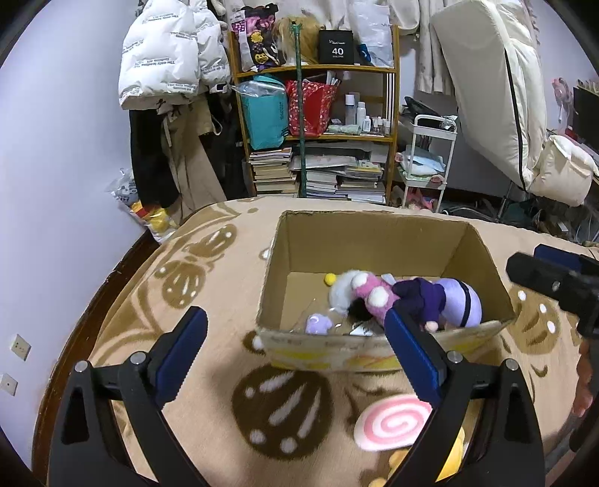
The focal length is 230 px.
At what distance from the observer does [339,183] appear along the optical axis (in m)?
1.104

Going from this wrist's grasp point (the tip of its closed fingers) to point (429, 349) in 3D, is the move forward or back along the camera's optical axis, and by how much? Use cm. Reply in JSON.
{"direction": "back", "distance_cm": 6.0}

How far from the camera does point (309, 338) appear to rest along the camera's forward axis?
0.152m

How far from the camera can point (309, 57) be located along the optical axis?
737mm

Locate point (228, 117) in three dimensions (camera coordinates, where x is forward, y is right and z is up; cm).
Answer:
(100.4, -34.2, 63.7)

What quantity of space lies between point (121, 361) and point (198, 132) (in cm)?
94.3

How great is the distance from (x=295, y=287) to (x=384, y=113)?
3.566 ft

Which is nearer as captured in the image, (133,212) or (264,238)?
(264,238)

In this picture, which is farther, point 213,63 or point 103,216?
point 103,216

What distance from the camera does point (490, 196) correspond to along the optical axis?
1.149 metres

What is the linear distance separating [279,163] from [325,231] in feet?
2.718

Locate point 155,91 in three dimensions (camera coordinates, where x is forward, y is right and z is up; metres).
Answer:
(0.482, -0.420, 0.455)

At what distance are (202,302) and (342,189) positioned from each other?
0.945m

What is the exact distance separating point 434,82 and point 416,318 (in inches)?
44.72

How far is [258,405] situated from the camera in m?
0.201

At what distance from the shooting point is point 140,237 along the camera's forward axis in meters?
1.059

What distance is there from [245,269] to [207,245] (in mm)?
110

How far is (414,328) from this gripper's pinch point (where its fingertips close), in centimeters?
6.8

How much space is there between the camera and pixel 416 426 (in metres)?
0.129

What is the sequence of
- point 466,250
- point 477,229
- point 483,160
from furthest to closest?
point 483,160
point 477,229
point 466,250

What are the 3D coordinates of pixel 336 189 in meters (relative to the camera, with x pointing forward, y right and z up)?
(1.097, 0.194, 0.267)

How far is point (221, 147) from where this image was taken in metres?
1.029

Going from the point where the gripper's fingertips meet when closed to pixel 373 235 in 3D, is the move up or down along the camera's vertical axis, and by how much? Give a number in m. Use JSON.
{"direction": "up", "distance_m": 0.045}

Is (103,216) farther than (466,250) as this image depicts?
Yes

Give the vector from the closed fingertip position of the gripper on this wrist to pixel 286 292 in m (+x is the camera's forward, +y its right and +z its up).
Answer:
(0.172, -0.012, -0.030)

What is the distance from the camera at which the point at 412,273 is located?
0.997ft

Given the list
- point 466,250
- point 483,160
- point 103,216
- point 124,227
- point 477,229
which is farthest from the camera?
point 483,160
